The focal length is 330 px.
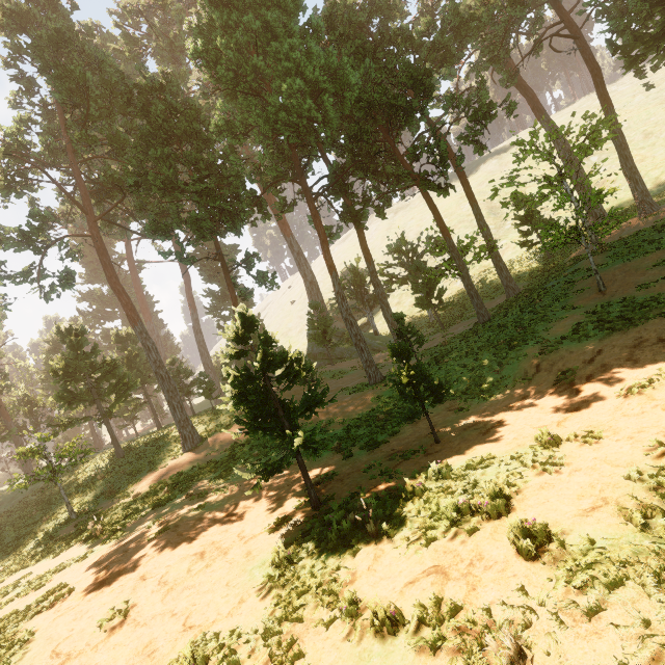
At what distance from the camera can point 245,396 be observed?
9227mm

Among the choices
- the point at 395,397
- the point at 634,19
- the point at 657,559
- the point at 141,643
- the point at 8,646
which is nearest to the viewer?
the point at 657,559

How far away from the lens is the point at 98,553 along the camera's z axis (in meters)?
12.4

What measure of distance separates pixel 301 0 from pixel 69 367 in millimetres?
29209

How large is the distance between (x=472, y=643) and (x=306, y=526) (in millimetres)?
5529

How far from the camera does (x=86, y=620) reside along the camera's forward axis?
7.77 m

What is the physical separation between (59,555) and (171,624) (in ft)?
40.9

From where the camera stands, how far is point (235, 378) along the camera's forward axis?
9.30 m

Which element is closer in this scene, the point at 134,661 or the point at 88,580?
the point at 134,661

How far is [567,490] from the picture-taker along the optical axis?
610cm

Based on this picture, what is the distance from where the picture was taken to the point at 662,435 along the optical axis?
6336mm

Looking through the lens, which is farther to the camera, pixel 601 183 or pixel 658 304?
pixel 601 183

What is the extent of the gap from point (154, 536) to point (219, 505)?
233cm

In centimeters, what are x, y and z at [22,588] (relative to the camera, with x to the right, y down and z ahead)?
(-1123, 927, 1204)

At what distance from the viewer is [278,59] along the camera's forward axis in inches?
708

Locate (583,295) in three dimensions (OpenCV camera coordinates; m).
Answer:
(13.10, -1.93, 17.36)

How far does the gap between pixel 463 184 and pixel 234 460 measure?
986 inches

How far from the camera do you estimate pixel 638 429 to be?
6.88m

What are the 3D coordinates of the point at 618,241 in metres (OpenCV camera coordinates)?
(17.66, -5.61, 20.52)

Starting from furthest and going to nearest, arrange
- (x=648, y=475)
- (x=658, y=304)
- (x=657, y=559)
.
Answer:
(x=658, y=304), (x=648, y=475), (x=657, y=559)

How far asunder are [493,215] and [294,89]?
38146mm

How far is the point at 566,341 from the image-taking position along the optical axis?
45.6 feet

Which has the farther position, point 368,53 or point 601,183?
point 601,183
